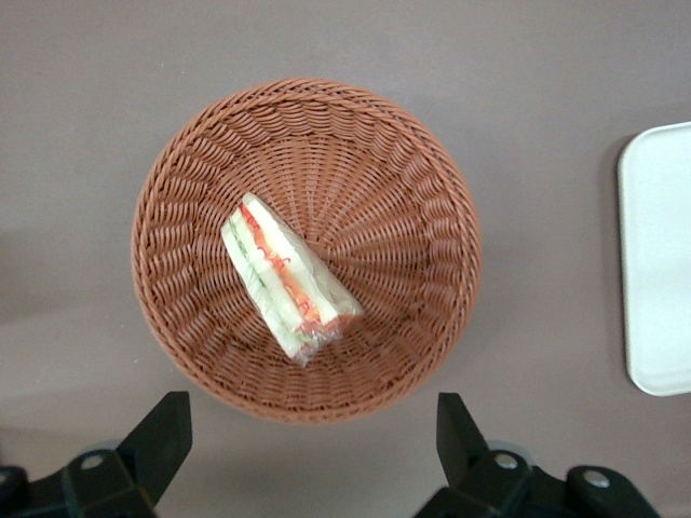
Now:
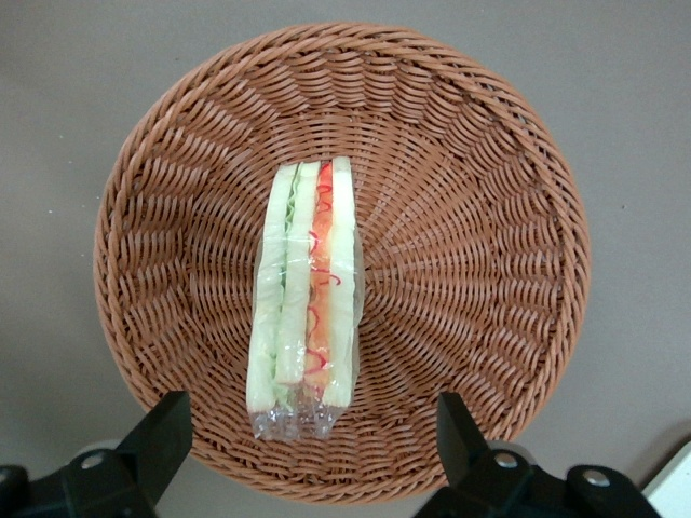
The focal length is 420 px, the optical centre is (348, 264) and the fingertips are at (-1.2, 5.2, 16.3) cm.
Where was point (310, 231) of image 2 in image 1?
[257, 247]
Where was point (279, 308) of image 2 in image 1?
[269, 297]
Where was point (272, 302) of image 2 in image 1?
[263, 297]
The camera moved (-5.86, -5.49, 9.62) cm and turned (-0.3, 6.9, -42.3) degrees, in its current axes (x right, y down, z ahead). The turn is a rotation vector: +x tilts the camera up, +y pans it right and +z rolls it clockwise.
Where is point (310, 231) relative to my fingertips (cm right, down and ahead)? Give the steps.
Match in image 1: (257, 247)
Lens distortion: small
Corrected for the turn = (257, 247) rotated by (0.3, -6.9, 42.3) degrees = (244, 168)
Parallax in x = 244 − 310 = -66 px
Pixels from centre = 244 − 348 = -104 px
Depth = (focal length × move right − pixels from centre × move ahead) / parallax = (420 × (-5.86) − (-104) × 9.62) / (-66) = (-2461.2 − (-1000.48)) / (-66) = -1460.72 / (-66) = 22.1 cm
Right of the camera = (x − centre x) × depth / focal length = (310 − 348) × 22.1 / 420 = -2.0 cm
Down from the camera = (y − centre y) × depth / focal length = (231 − 264) × 22.1 / 420 = -1.7 cm
From the fingertips = (right, down, depth) − fingertips = (-2.0, -1.7, 22.1) − (-1.2, 5.2, 16.3) = (-0.8, -6.9, 5.8) cm
Between the fingers? no
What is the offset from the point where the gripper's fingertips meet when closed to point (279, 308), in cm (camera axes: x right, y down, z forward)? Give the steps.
Match in image 1: (269, 297)
Lens distortion: small
Corrected for the turn = (269, 297) rotated by (0.3, -6.9, 42.3) degrees = (219, 214)
Parallax in y = 214 − 308 = -94 px
Pixels from centre = 214 − 264 = -50 px
Depth = (focal length × move down − pixels from centre × move ahead) / parallax = (420 × (-5.49) − (-50) × 9.62) / (-94) = (-2305.8 − (-481)) / (-94) = -1824.8 / (-94) = 19.4 cm
Right of the camera = (x − centre x) × depth / focal length = (279 − 348) × 19.4 / 420 = -3.2 cm
Down from the camera = (y − centre y) × depth / focal length = (308 − 264) × 19.4 / 420 = 2.0 cm
From the fingertips = (right, down, depth) − fingertips = (-3.2, 2.0, 19.4) − (-1.2, 5.2, 16.3) = (-2.0, -3.2, 3.1) cm
Between the fingers? no
